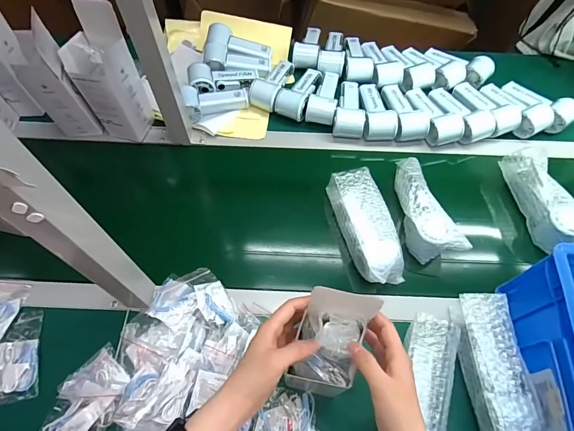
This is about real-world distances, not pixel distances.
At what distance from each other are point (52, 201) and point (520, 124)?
0.814 m

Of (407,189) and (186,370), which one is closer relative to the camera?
(186,370)

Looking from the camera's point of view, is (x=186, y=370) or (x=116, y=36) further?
(x=116, y=36)

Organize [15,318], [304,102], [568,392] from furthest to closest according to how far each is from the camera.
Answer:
[304,102]
[15,318]
[568,392]

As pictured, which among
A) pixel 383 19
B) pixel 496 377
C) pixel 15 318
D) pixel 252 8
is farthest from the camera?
pixel 252 8

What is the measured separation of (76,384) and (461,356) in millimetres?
557

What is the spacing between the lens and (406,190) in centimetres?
64.1

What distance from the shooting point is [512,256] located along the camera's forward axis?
0.690 metres

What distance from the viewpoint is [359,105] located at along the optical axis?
758 millimetres

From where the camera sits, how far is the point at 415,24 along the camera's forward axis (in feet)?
3.658

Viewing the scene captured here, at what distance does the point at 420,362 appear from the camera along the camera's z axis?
1.542ft

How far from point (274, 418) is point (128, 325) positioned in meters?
0.257

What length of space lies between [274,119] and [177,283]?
1.312 ft

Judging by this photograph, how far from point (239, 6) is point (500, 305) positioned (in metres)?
1.712

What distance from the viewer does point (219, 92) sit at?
75.7 cm

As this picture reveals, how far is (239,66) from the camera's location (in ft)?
2.594

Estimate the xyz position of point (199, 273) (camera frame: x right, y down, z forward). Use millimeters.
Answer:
(-148, 98, 599)

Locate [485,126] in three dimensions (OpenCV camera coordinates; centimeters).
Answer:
(39.1, -17.5, 70.0)

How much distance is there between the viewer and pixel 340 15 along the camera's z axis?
1.077m

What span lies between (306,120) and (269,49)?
21.9 cm

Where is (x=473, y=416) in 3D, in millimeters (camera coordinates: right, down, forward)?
(260, 280, 495)

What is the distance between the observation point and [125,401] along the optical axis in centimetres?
48.9

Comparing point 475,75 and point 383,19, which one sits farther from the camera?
point 383,19
